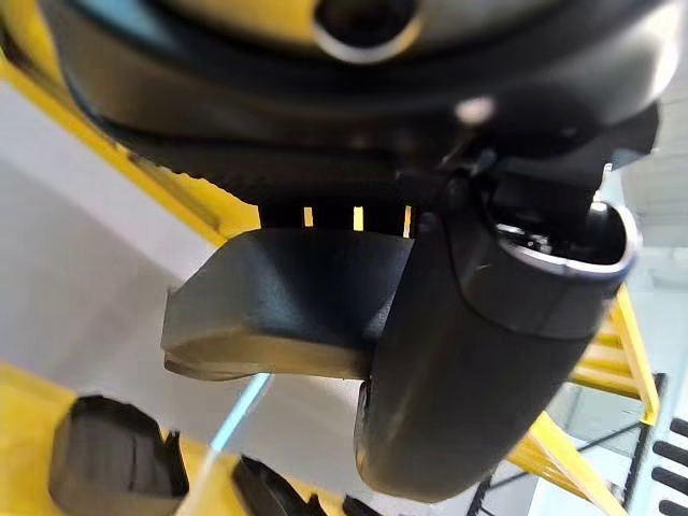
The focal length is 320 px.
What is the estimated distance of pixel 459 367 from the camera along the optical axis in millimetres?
69

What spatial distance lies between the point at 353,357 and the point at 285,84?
66 mm

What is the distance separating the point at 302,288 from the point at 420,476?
0.061 metres

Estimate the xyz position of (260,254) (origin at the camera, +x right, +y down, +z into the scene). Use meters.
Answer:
(-0.031, -0.005, 0.102)

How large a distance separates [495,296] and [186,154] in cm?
6.4

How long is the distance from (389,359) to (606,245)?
0.050m

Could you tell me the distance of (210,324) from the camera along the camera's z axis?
0.099 m

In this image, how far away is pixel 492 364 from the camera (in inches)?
2.72

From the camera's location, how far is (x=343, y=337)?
0.089m

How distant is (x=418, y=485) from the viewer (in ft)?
0.295

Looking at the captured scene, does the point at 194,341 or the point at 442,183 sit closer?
the point at 442,183

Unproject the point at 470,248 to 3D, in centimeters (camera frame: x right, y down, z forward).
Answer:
(2.0, -0.4, 6.0)

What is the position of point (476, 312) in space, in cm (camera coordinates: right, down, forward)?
(2.2, 0.8, 6.2)

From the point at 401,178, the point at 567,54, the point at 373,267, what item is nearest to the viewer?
the point at 567,54

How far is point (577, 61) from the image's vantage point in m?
0.045

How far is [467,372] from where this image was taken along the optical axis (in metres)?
0.070

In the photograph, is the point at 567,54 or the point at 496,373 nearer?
the point at 567,54

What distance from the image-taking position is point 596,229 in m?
0.063

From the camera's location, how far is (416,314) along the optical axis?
2.79 inches

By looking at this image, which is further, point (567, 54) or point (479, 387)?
point (479, 387)

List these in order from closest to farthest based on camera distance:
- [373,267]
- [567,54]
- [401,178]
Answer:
[567,54] < [401,178] < [373,267]

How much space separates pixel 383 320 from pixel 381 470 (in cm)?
4.1

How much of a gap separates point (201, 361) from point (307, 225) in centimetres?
5.7
